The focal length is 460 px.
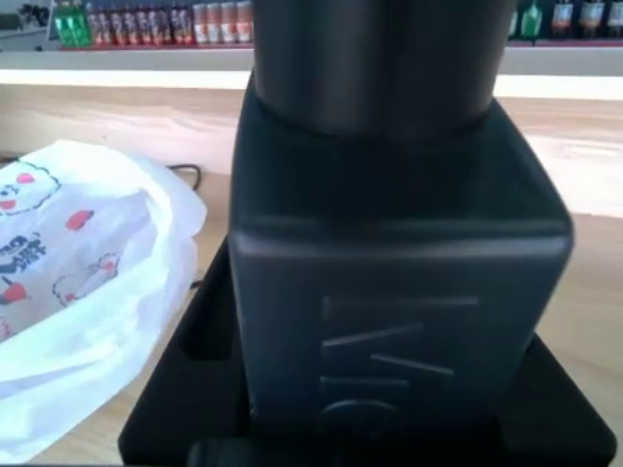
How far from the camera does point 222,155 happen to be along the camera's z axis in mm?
611

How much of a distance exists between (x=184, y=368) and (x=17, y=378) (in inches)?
8.35

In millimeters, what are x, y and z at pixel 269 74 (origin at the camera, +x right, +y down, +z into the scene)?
(-5, -21, 60)

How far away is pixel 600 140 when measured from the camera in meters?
0.428

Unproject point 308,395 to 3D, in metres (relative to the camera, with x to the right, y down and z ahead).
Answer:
(0.000, 0.023, 0.065)

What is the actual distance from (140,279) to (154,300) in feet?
0.066

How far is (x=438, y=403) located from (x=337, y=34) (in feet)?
0.170

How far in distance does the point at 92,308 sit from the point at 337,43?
0.812ft

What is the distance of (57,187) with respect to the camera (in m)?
0.377

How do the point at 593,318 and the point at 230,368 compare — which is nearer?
the point at 230,368

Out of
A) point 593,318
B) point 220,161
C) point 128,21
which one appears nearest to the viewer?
point 593,318

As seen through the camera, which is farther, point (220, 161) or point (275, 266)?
point (220, 161)

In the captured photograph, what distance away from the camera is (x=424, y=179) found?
0.054 metres

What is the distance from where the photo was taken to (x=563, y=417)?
0.232 ft

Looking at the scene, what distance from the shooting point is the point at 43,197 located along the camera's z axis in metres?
0.386

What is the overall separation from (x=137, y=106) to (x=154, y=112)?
2.8 centimetres

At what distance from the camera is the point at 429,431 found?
0.071 meters

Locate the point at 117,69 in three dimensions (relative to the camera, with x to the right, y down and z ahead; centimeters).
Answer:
(-24.5, -20.8, 57.8)

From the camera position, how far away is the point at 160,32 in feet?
7.077

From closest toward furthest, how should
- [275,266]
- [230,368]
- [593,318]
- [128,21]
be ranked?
[275,266]
[230,368]
[593,318]
[128,21]

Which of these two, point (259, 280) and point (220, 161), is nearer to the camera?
point (259, 280)

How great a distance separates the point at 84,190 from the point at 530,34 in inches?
72.05

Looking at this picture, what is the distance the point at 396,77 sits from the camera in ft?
0.174
